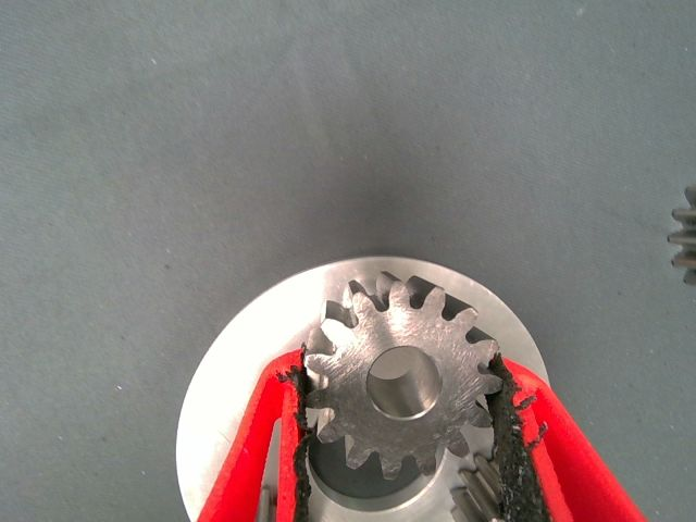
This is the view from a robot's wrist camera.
Q: Which is farther away in this picture, the surface at (66,349) or the surface at (668,417)?
A: surface at (668,417)
Q: Which is farther away in this picture, the surface at (243,494) or the disc seen at (234,370)?
A: disc seen at (234,370)
Q: Which is farther away in this picture, the surface at (145,347) or the surface at (673,350)?
A: surface at (673,350)
Q: What depth does the camera see the surface at (237,210) at in centimetres?
A: 14.3
Q: Along the viewing direction, how far away is the surface at (171,250) in centimetres?
A: 14.1
Q: Let me check the distance from the disc seen at (234,370) to the surface at (243,494). Answer in centimetres.
A: 7.9
Q: I'd like to know the distance between the surface at (145,347) and the surface at (673,350). Answer in centimetres.
A: 21.2
